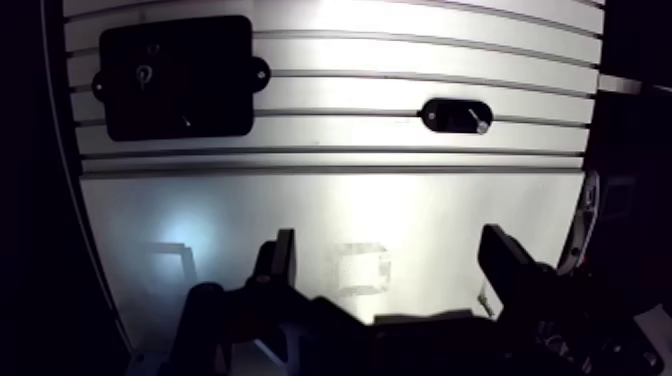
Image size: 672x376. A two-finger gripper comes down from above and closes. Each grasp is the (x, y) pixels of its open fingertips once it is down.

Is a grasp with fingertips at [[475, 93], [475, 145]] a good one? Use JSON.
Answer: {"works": true}

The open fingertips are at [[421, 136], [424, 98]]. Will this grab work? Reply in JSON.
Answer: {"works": false, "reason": "slips"}

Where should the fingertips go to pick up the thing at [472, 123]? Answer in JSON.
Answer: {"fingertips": [[457, 137], [460, 99]]}

